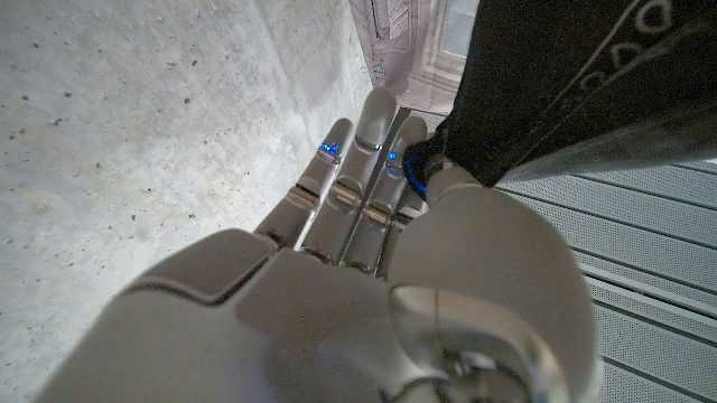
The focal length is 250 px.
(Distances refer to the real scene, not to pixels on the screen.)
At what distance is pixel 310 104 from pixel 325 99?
3.29 inches

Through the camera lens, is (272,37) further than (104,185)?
Yes

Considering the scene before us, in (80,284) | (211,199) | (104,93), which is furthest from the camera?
(211,199)

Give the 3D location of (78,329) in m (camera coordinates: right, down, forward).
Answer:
(-0.405, 0.158, 0.356)

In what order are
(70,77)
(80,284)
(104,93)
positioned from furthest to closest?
(80,284)
(104,93)
(70,77)

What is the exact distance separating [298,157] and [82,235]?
19.00 inches

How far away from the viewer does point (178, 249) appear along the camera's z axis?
18.34 inches

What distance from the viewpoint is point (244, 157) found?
0.550 m

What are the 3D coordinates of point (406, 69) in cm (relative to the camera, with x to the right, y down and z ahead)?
(11.8, -35.7, 68.5)

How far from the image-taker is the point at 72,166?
0.995ft

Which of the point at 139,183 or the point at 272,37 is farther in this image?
the point at 272,37

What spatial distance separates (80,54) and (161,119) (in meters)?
0.103

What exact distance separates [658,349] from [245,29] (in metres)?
1.958

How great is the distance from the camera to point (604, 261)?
1.199m

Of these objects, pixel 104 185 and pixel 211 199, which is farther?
pixel 211 199

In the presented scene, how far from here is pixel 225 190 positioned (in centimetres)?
52.8

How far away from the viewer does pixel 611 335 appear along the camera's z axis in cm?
121.4

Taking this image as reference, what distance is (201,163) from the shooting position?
0.459 meters

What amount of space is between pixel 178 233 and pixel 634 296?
5.914ft

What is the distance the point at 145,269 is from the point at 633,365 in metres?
1.920

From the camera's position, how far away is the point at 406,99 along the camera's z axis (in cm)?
74.2

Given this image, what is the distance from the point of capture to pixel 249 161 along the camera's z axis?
0.566 meters

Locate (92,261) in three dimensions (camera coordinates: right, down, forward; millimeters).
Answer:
(-378, 66, 348)
